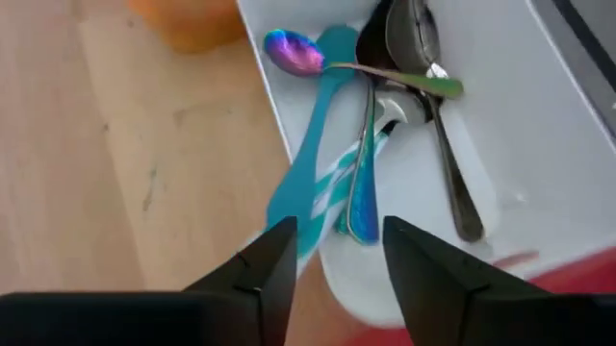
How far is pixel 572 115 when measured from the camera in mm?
149

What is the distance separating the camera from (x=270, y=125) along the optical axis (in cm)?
21.8

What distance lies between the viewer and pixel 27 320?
36mm

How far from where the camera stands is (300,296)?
0.633ft

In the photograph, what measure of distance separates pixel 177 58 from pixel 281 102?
0.283ft

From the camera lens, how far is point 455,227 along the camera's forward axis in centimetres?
20.1

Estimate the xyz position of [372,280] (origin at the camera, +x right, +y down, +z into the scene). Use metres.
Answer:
(0.026, 0.044, 0.130)

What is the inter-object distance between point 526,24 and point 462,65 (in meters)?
0.05

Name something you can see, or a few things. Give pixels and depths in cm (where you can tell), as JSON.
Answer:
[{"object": "teal utensil", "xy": [313, 164], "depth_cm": 14.9}, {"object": "white bin", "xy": [288, 135]}]

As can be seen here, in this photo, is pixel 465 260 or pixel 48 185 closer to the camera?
pixel 465 260

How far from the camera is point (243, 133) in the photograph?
0.22 m

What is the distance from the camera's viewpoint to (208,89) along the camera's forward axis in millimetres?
223

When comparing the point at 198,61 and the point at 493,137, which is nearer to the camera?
the point at 493,137

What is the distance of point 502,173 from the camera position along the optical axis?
0.20 meters

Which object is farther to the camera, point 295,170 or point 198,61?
point 198,61

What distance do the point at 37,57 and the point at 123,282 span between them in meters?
0.18

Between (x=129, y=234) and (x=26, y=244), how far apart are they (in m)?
0.06

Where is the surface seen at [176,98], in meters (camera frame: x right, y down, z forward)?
(-0.095, -0.054, 0.221)
